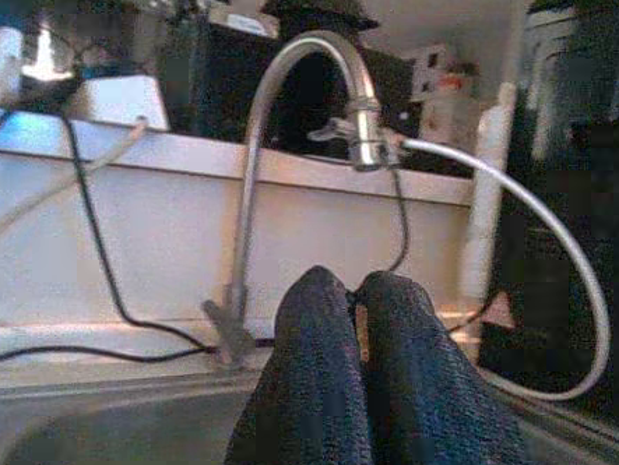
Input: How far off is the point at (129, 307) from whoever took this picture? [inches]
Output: Close to 22.9 inches.
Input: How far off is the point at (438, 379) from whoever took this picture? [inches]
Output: Close to 2.7 inches.
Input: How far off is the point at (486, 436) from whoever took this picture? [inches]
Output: Close to 2.4 inches.
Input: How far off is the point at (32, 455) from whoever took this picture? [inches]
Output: Close to 16.0 inches.
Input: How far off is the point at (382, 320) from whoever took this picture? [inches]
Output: Close to 3.2 inches.
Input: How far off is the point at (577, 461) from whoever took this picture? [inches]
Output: Close to 19.7 inches.
